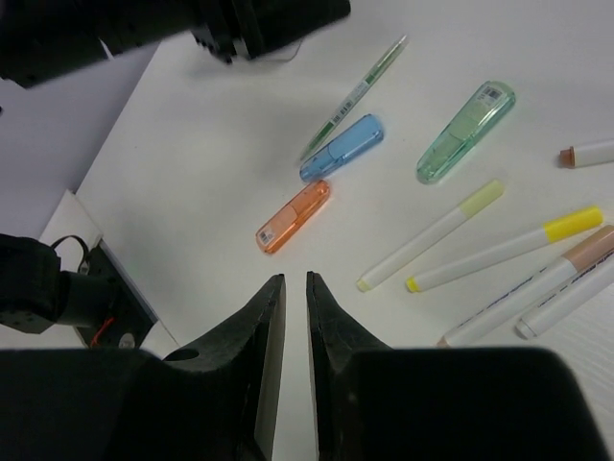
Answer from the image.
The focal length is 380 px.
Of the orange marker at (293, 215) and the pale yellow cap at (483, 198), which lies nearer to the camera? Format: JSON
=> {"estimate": "pale yellow cap"}
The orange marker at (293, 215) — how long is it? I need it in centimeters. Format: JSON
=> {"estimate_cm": 8.6}
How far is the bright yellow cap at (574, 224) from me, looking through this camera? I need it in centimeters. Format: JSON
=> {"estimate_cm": 22.3}
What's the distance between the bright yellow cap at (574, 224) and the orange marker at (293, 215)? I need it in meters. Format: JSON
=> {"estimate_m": 0.209}
